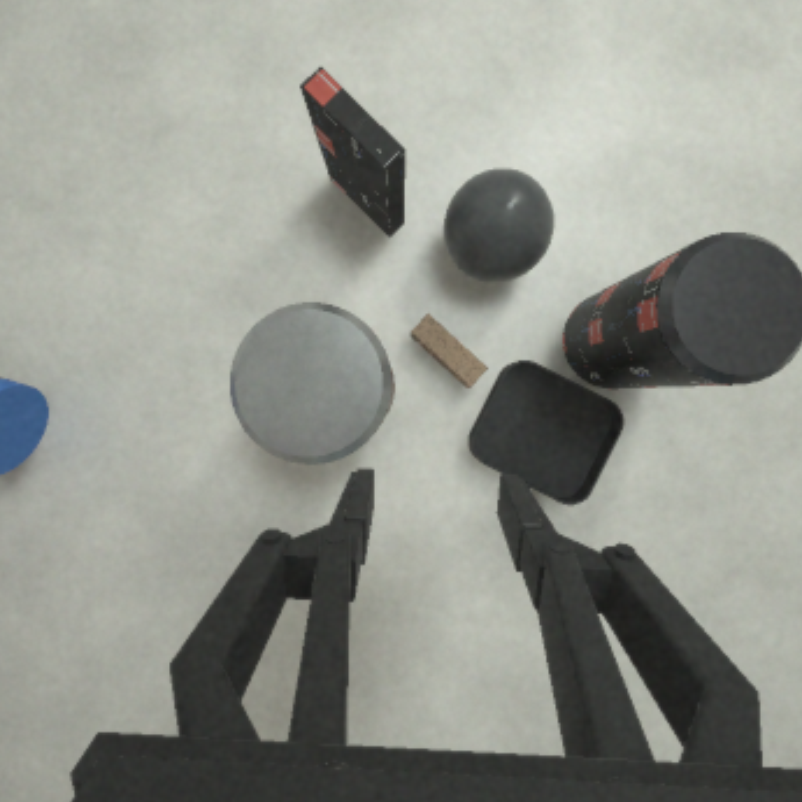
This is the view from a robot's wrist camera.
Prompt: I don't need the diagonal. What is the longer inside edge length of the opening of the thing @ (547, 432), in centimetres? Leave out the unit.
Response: 8.3

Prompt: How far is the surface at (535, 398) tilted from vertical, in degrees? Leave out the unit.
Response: 90

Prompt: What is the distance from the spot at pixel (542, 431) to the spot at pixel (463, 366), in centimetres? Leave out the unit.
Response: 7.3

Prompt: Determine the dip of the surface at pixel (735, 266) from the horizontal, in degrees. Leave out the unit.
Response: 0

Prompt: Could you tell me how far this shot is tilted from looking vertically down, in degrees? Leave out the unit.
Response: 1

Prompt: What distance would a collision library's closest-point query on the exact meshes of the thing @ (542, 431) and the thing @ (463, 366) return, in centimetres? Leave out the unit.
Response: 1.1

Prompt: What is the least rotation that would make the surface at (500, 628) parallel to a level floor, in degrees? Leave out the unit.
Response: 0

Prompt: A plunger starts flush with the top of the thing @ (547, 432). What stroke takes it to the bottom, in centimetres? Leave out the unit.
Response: 1.4

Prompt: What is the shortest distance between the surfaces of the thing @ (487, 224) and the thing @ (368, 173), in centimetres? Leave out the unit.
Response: 2.6

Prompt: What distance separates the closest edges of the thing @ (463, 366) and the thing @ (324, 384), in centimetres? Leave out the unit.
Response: 2.2

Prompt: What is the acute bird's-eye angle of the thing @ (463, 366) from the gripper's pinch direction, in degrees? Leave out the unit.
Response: 41

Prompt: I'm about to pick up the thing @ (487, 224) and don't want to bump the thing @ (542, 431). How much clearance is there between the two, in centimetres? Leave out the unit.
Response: 5.2

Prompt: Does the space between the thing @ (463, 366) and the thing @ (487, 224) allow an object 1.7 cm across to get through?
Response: yes

